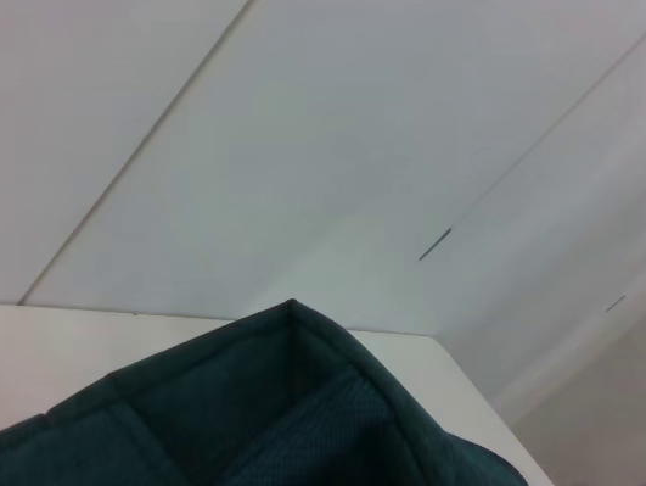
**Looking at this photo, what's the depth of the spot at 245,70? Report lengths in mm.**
Maybe 395 millimeters.

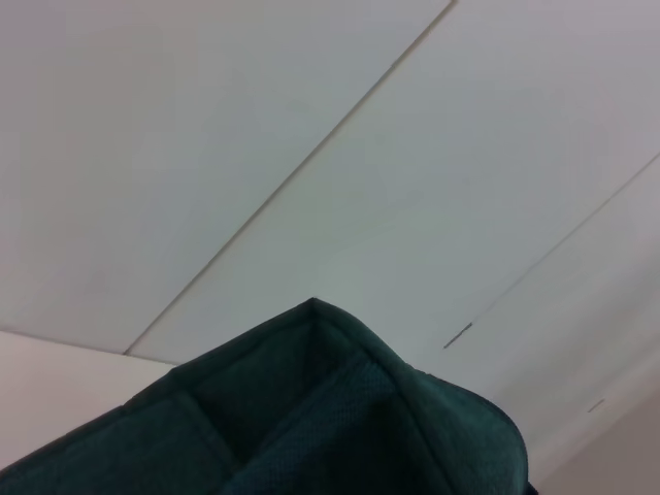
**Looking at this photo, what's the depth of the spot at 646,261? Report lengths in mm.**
Maybe 820 millimeters.

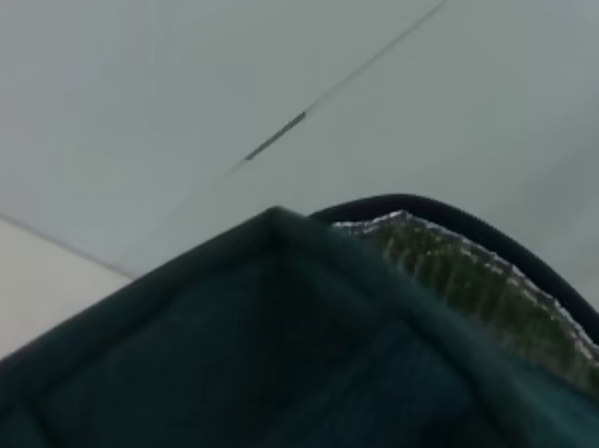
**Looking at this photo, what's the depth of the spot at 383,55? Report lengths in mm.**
Maybe 662 millimeters.

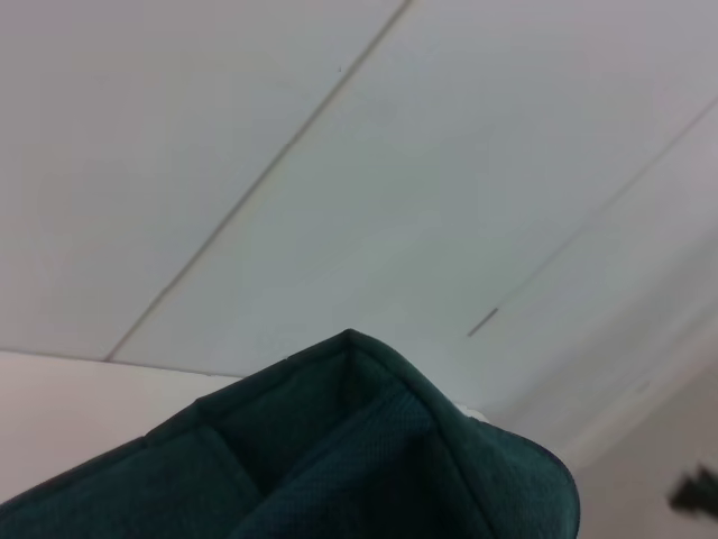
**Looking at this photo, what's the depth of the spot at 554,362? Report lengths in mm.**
Maybe 910 millimeters.

